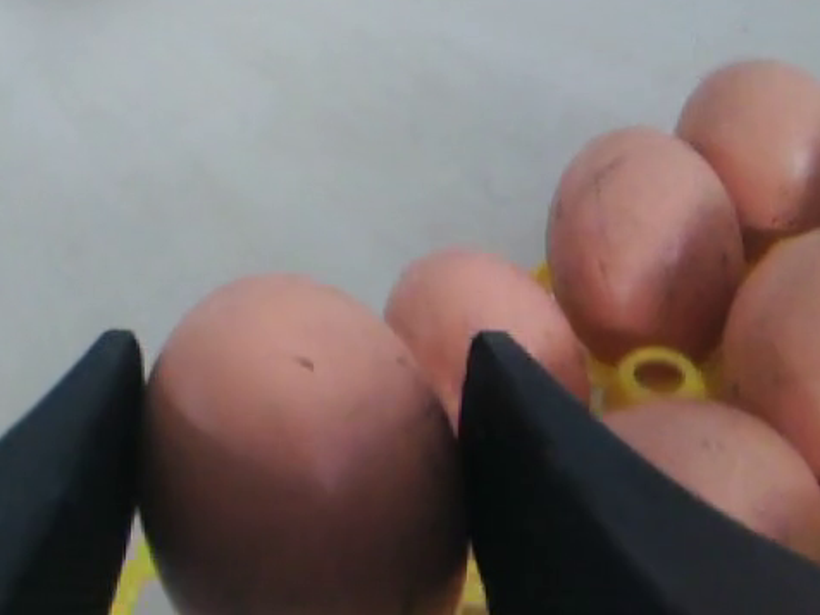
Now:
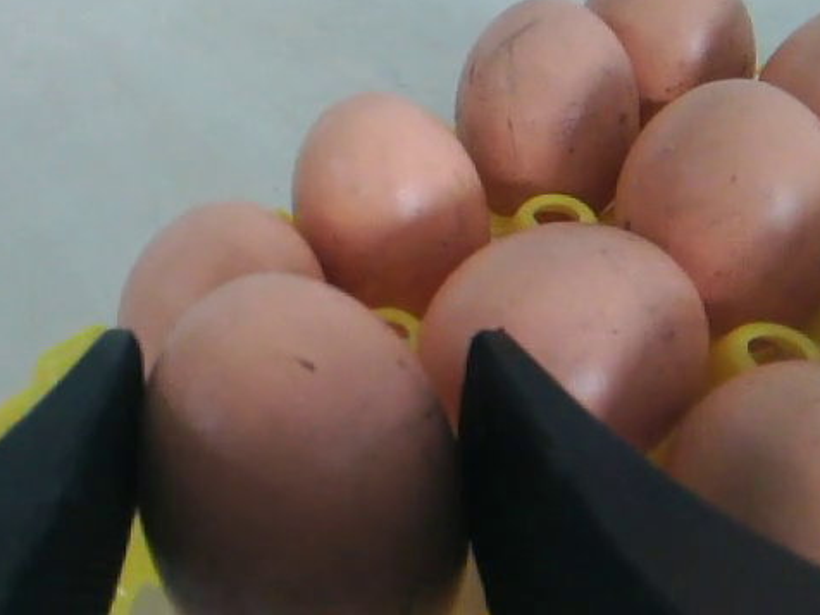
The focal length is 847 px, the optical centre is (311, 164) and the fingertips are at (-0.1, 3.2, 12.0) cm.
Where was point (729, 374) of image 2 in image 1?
out of view
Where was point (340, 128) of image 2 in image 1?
[425, 285]
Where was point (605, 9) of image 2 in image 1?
[697, 135]
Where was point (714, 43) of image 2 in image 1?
out of view
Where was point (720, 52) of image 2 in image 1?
out of view
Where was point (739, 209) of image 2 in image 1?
out of view
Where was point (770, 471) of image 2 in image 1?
out of view
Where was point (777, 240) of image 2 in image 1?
out of view
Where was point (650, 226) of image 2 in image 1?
[759, 397]
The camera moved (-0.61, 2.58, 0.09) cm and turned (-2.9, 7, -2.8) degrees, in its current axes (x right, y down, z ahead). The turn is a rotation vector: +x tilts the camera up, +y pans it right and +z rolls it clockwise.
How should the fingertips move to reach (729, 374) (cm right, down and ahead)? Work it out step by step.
Same point in image 1: out of view, so can't triangulate
Depth ≈ 14.9 cm
Right of the camera = (x - centre x) × depth / focal length = (729 - 311) × 14.9 / 847 = 7.4 cm
Down from the camera = (y - centre y) × depth / focal length = (374 - 164) × 14.9 / 847 = 3.7 cm
Offset = (right, down, depth) - fingertips = (7.4, 3.7, 14.9) - (-0.1, 3.2, 12.0) = (7.5, 0.5, 2.9) cm
Would closing now pinch that exact spot? no
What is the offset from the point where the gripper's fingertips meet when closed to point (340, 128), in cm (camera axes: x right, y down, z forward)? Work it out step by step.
Same point in image 1: (425, 285)
Lens distortion: small
Without the rotation = (425, 285) rotated by (2.9, -7, 2.8) degrees = (316, 243)
Disparity in y = 243 - 128 = 115 px
Pixels from centre = 243 - 164 = 79 px
Depth = (focal length × move down - pixels from centre × move ahead) / disparity = (847 × 2.58 - 79 × 0.09) / 115 = (2185.26 - 7.11) / 115 = 2178.15 / 115 = 18.9 cm
Right of the camera = (x - centre x) × depth / focal length = (340 - 311) × 18.9 / 847 = 0.6 cm
Down from the camera = (y - centre y) × depth / focal length = (128 - 164) × 18.9 / 847 = -0.8 cm
Offset = (right, down, depth) - fingertips = (0.6, -0.8, 18.9) - (-0.1, 3.2, 12.0) = (0.7, -4.0, 6.9) cm
Would closing now pinch that exact spot? no
